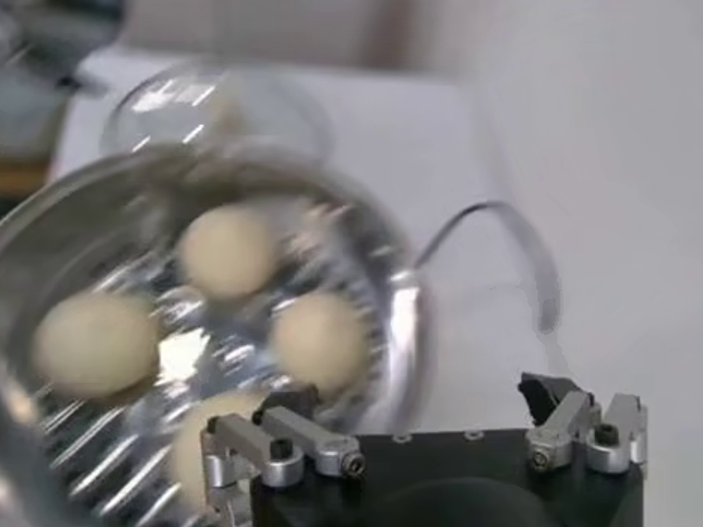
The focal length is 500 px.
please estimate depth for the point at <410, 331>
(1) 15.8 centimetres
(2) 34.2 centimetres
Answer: 2
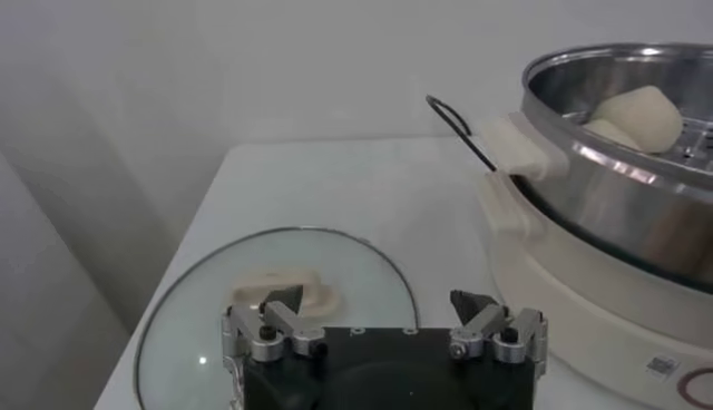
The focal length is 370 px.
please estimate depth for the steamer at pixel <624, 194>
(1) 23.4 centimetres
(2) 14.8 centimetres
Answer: 1
